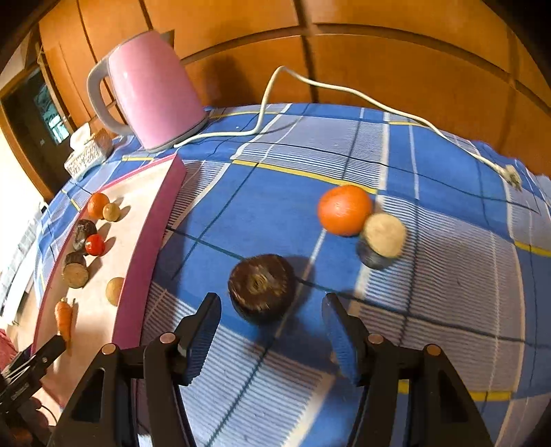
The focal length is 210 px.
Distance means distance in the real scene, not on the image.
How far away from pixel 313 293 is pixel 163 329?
11.2 centimetres

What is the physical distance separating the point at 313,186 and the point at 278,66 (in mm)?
299

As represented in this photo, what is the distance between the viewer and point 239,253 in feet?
0.538

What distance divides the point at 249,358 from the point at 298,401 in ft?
0.134

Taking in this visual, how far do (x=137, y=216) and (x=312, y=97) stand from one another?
14.33 inches

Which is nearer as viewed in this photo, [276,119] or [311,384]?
[311,384]

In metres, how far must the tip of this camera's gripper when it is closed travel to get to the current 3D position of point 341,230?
0.066

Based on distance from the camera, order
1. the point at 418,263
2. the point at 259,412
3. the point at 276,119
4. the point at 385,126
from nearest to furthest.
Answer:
the point at 259,412 < the point at 418,263 < the point at 385,126 < the point at 276,119

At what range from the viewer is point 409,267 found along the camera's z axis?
0.131 m

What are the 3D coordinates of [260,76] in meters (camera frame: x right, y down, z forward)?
(-0.023, -0.328, 0.333)

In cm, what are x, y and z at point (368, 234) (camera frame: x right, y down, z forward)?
(6.3, -0.4, 12.7)

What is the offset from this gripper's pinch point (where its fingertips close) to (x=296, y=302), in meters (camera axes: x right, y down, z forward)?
(0.015, 0.004, 0.005)

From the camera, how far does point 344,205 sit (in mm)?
135

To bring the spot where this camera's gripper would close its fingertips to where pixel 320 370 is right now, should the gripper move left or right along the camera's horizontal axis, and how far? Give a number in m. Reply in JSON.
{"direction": "right", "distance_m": 0.027}

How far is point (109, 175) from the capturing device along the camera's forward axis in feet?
1.192

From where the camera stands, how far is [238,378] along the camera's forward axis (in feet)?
0.355

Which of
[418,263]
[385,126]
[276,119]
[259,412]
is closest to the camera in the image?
[259,412]

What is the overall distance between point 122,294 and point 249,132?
262mm

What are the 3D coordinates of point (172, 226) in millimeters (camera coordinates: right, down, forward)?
(-99, -14, 195)

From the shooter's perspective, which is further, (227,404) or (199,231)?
(199,231)

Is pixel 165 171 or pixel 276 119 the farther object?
pixel 276 119

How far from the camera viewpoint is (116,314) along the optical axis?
0.348 feet

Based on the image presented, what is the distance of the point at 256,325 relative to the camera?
12.9 cm

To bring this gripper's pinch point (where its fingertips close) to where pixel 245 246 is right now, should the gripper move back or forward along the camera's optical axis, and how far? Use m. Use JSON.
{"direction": "forward", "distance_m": 0.038}

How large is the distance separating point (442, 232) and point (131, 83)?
465 millimetres

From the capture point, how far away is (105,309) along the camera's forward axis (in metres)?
0.147

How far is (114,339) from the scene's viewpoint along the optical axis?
0.097 metres
